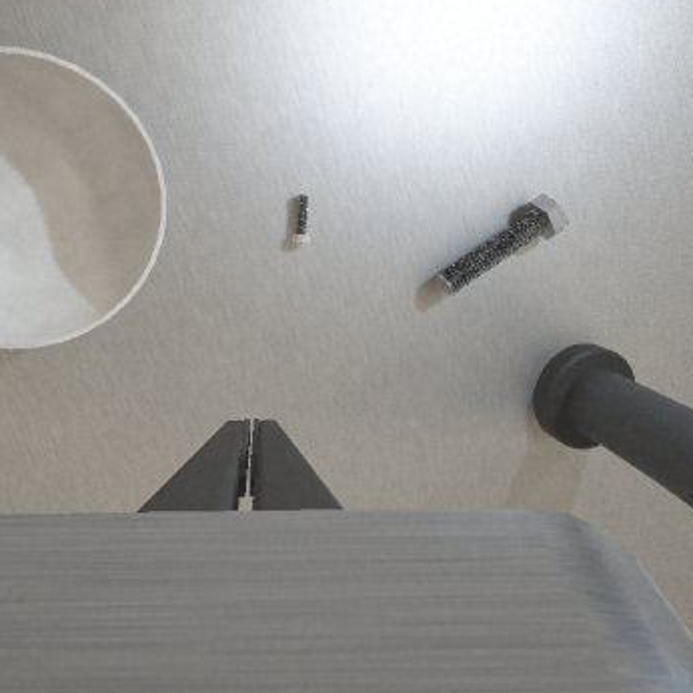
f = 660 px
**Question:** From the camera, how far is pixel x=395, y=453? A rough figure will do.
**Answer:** 0.56m

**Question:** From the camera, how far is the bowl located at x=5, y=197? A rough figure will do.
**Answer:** 0.40m

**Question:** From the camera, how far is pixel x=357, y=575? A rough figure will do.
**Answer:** 0.10m

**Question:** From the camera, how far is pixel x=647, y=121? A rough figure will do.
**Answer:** 0.56m

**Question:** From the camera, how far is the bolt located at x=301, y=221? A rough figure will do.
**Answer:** 0.47m

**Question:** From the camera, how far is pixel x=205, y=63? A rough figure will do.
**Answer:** 0.42m

